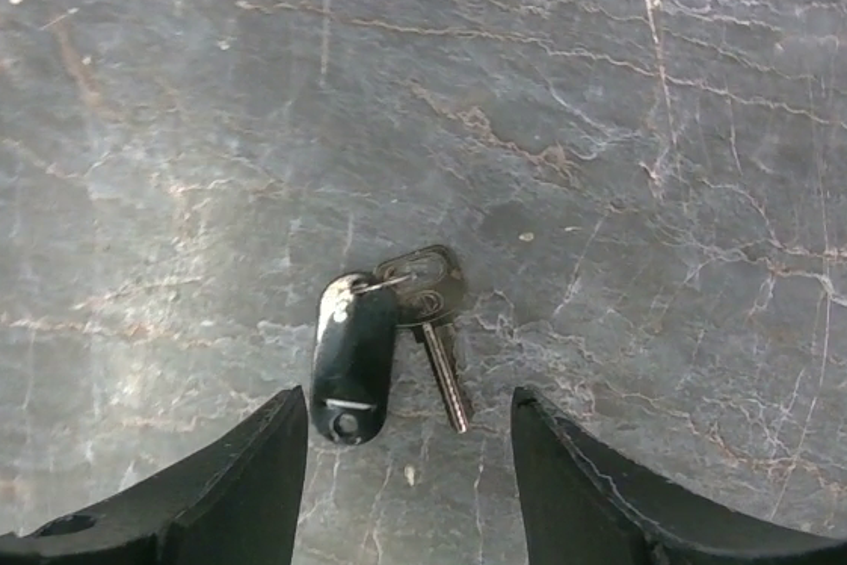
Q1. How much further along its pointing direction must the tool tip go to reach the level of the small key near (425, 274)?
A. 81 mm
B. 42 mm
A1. B. 42 mm

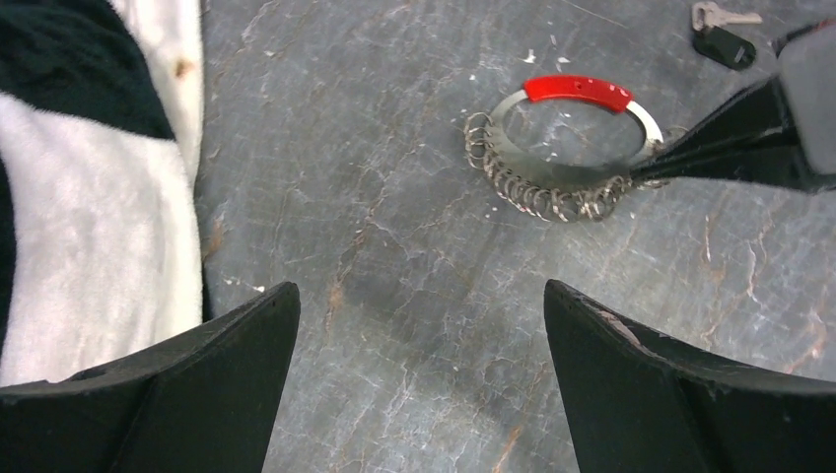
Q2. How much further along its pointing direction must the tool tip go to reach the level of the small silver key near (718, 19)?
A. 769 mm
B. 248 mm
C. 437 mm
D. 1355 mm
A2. B. 248 mm

